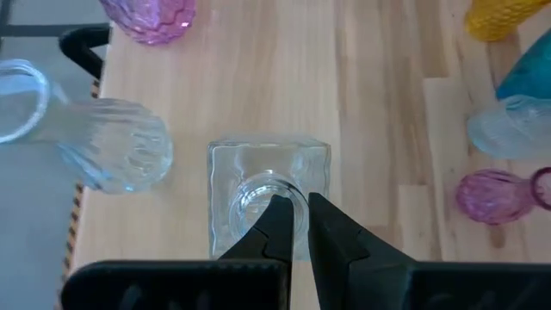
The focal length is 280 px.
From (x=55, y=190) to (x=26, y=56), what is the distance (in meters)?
0.742

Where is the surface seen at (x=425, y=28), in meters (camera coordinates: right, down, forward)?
(0.208, -0.180, 0.387)

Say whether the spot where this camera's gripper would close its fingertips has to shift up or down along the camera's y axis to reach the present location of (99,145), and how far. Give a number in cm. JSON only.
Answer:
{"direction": "up", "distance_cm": 2.6}

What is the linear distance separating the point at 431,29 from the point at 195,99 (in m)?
0.351

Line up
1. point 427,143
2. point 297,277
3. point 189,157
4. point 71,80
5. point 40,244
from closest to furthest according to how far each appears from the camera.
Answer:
point 297,277
point 189,157
point 427,143
point 40,244
point 71,80

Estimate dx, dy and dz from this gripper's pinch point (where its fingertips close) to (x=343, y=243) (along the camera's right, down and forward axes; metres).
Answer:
(0.006, 0.001, -0.043)

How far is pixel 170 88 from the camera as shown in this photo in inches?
8.98

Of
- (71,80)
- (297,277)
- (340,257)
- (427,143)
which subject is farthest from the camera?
(71,80)

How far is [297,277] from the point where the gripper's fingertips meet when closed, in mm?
105

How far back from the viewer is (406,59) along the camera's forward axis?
379 millimetres

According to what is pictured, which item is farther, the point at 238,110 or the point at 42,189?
the point at 42,189

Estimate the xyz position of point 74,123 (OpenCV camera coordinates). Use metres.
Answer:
(-0.102, -0.017, 0.138)

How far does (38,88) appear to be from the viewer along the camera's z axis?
0.117 metres

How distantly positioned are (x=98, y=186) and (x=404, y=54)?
38.8cm

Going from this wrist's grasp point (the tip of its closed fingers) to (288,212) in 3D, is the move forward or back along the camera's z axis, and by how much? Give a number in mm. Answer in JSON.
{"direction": "back", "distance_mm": 24}

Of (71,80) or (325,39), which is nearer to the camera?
(325,39)

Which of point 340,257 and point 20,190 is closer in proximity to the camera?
point 340,257

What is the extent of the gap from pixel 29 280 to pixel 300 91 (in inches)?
60.11

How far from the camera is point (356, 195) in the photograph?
34.4cm

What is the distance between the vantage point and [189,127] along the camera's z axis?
220mm

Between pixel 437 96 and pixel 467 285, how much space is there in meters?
0.391

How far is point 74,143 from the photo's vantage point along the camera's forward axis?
144 millimetres

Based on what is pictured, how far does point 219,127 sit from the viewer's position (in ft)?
0.717

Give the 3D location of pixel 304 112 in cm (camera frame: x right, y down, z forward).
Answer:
(2.1, -3.5, 21.7)

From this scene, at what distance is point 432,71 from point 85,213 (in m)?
0.422

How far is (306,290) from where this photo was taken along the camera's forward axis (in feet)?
0.624

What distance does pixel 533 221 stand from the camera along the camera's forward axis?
32.5 cm
